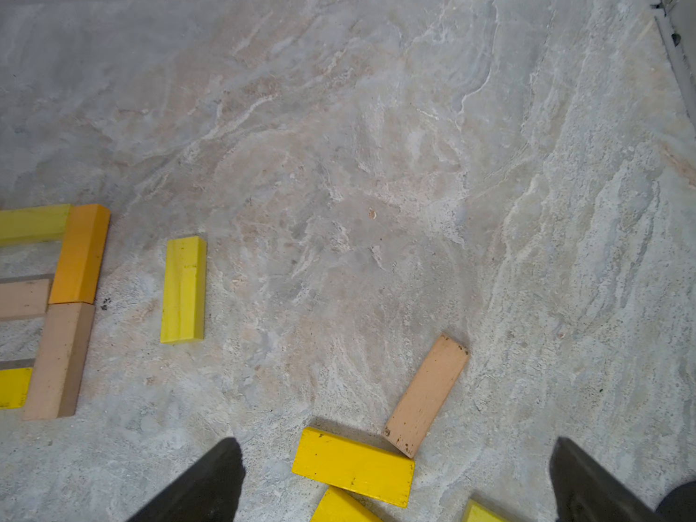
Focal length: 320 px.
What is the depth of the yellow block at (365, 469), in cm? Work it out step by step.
Real size ~ 9.1 cm
Opposite edges: (297, 448), (411, 484)
Size in the image = sqrt((411 - 297)**2 + (484 - 448)**2) = 120 px
Distance from the camera = focal length * real size / size in the image = 320 * 9.1 / 120 = 24.3 cm
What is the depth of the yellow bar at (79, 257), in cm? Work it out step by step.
Real size ~ 9.1 cm
Opposite edges: (71, 302), (90, 204)
Size in the image = sqrt((90 - 71)**2 + (302 - 204)**2) = 100 px
Distance from the camera = focal length * real size / size in the image = 320 * 9.1 / 100 = 29.1 cm
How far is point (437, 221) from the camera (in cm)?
31.3
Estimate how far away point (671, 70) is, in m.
0.361
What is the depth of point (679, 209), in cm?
31.1
